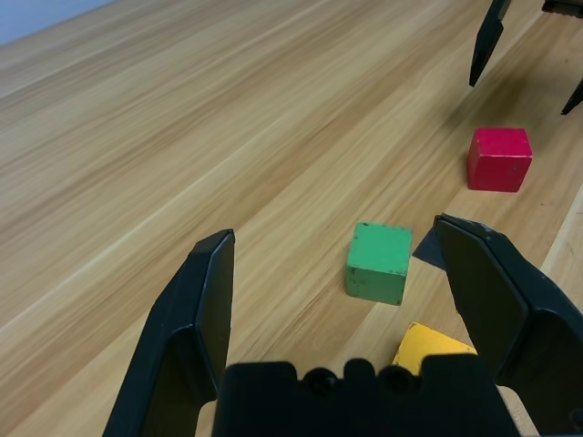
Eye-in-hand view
> If the red block @ x=501, y=152 were picked up and set down at the green block @ x=377, y=266, which way would it have moved across the image: left or right?
[a] right
[b] left
b
> In camera depth, does carrying the yellow block @ x=422, y=341 to the red block @ x=501, y=152 take it farther from the lens or closer to the lens?
[a] farther
[b] closer
a
> To be centred horizontally in the shot, must the yellow block @ x=422, y=341 move to the right or to the left?
[a] right
[b] left
b
> Image question: is the yellow block @ x=422, y=341 up or down from the red block @ x=501, y=152?
[a] down
[b] up
a
> Tell me whether the red block @ x=501, y=152 needs to go down or up in the image to reach the green block @ x=377, y=266.
[a] down
[b] up
a
> Is the green block @ x=377, y=266 too wide to fit in a gripper that opens to 2 cm?
[a] No
[b] Yes
b
